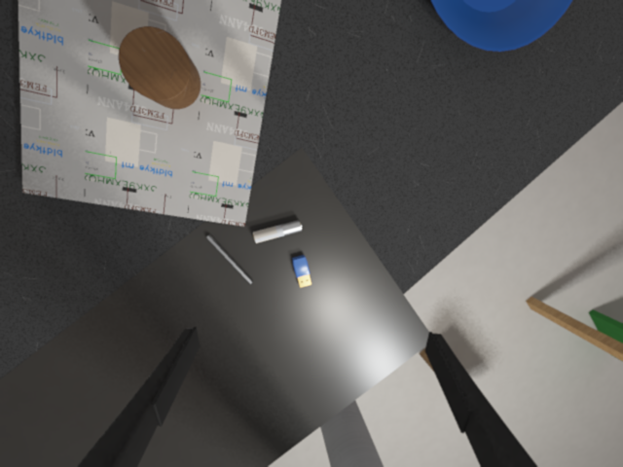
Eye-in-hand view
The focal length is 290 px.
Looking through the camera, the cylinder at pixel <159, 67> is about 18 centimeters away.
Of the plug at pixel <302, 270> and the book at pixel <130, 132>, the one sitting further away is the plug.
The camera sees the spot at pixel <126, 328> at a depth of 27 centimeters.
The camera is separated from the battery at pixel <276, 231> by 26 centimeters.
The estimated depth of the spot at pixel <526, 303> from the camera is 166 centimeters.
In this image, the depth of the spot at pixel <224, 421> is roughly 32 centimeters.
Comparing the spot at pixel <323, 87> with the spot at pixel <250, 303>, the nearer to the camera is the spot at pixel <323, 87>.
